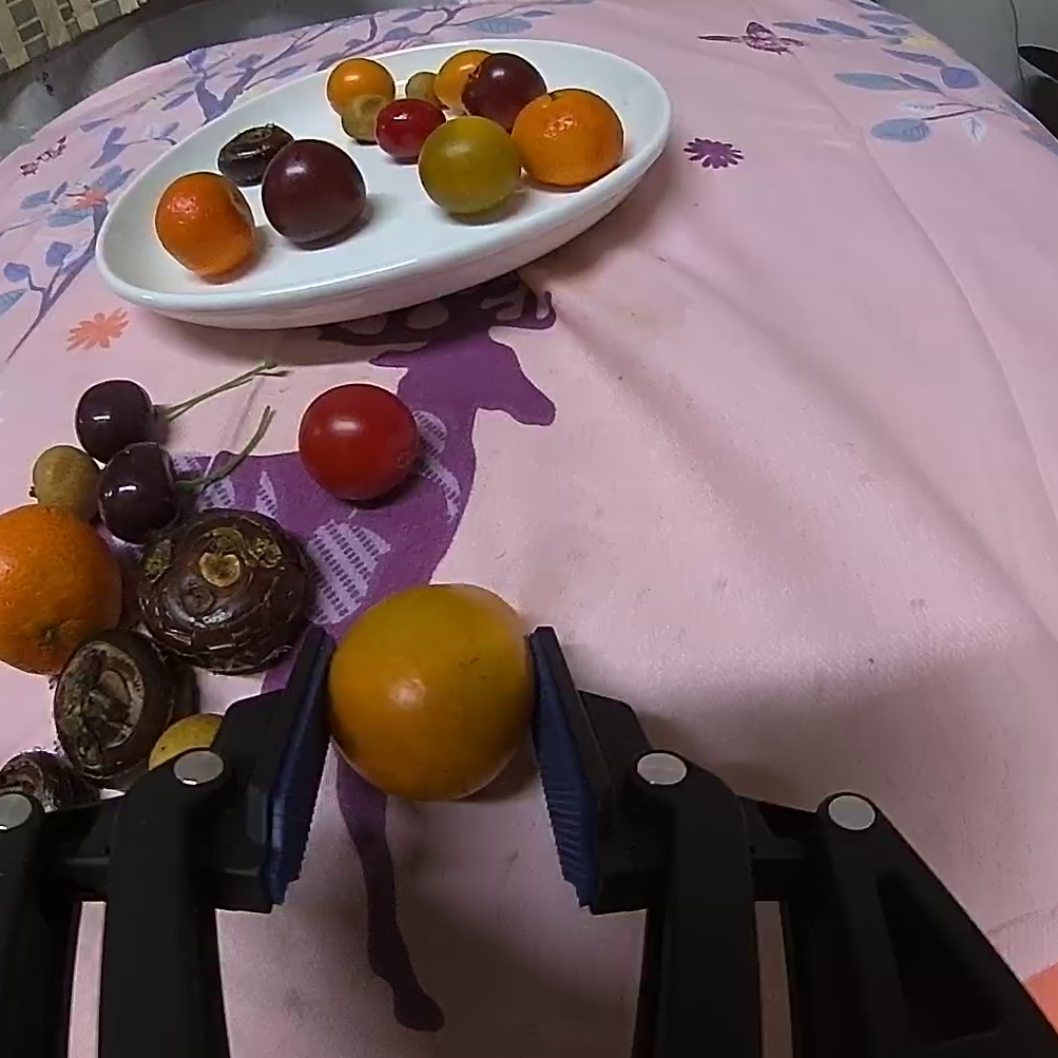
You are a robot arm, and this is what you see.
Q: The orange-yellow fruit at column 429, row 693: how wide?
A) 2.3 centimeters B) 1.6 centimeters C) 3.4 centimeters
A: C
Q: In three-dimensional space, how far apart are the tabletop at column 799, row 419 and the orange-yellow fruit at column 429, row 693?
A) 6.5 centimeters B) 4.0 centimeters C) 10.8 centimeters
A: C
Q: Can you tell me which is farther away, the orange-yellow fruit at column 429, row 693 or the tabletop at column 799, row 419?
A) the orange-yellow fruit B) the tabletop
A: B
